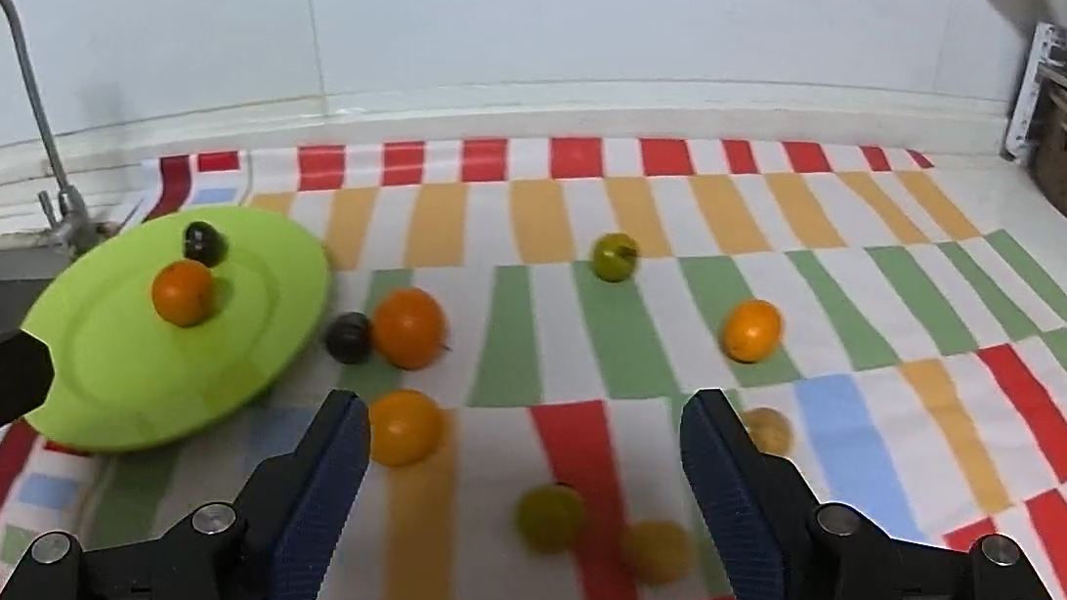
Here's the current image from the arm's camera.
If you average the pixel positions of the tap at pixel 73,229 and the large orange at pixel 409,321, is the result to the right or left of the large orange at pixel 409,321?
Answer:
Left.
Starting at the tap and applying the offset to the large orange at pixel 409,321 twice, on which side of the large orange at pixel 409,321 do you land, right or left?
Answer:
Right.
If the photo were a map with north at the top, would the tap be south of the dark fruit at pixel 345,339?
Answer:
No.
